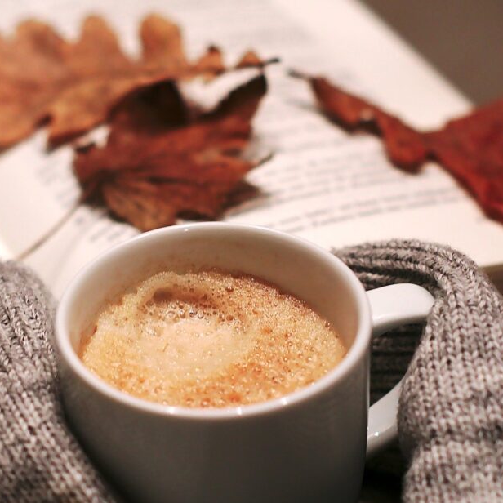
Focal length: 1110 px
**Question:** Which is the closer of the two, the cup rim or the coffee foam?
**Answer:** The cup rim.

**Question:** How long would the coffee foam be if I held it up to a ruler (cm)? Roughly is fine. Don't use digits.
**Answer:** Seven centimetres.

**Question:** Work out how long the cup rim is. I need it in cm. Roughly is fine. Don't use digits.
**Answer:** Seven centimetres.

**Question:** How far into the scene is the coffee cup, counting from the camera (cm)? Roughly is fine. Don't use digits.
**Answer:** Twenty-five centimetres.

